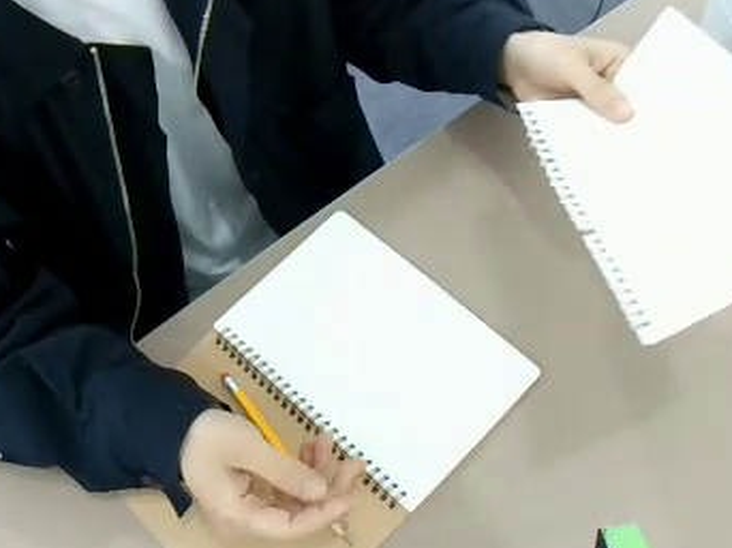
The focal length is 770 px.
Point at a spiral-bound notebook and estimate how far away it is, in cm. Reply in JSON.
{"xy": [349, 349], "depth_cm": 57.7}
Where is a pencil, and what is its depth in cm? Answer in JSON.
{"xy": [232, 386], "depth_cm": 57.7}
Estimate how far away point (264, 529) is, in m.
0.493
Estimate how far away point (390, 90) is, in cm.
177.3
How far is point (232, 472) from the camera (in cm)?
50.1
